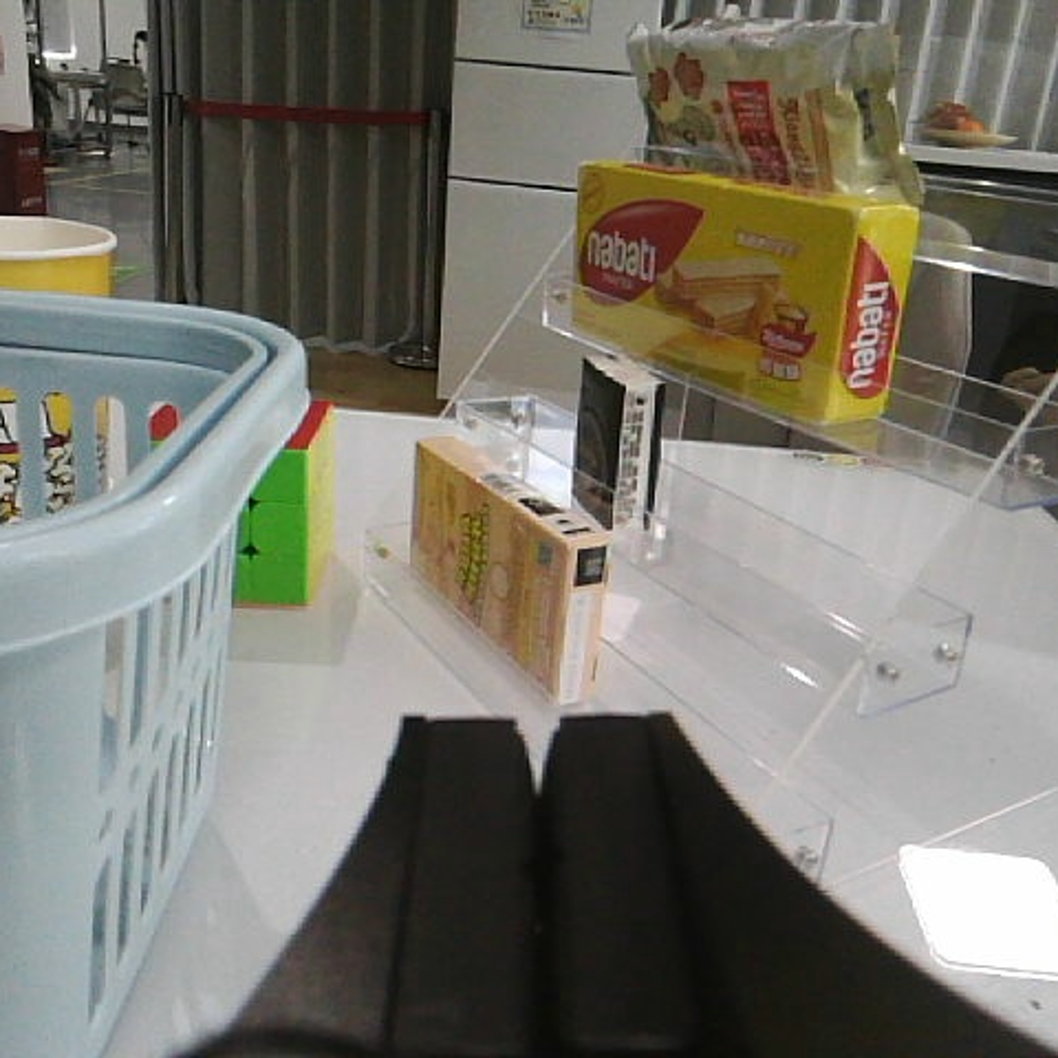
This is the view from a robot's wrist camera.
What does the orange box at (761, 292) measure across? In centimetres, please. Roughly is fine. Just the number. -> 9
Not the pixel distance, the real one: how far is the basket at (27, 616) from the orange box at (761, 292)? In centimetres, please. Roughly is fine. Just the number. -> 36
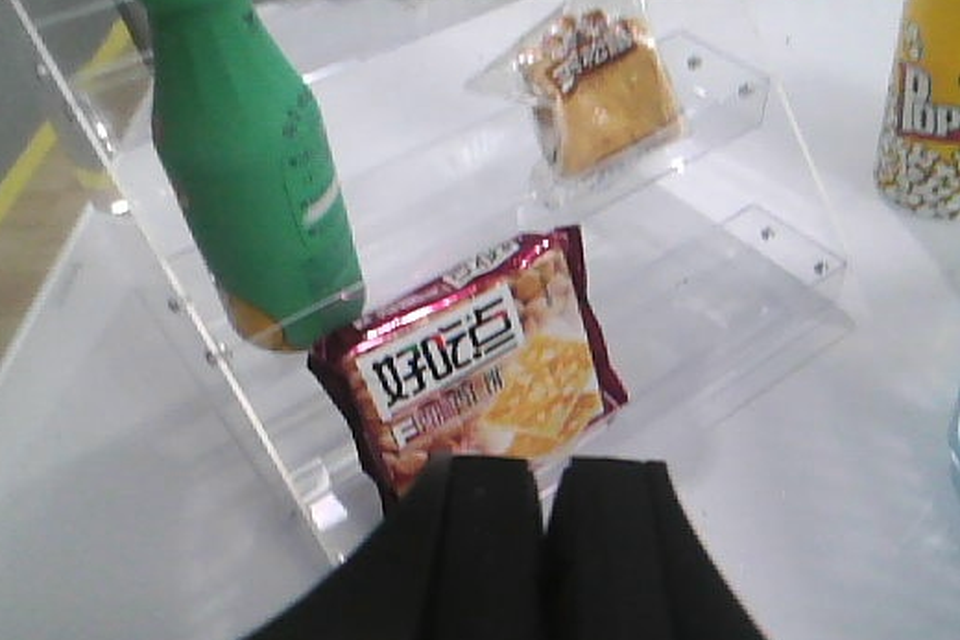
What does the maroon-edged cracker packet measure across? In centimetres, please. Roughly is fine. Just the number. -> 14
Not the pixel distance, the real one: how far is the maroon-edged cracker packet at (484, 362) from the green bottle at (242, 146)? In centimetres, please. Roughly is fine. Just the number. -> 15
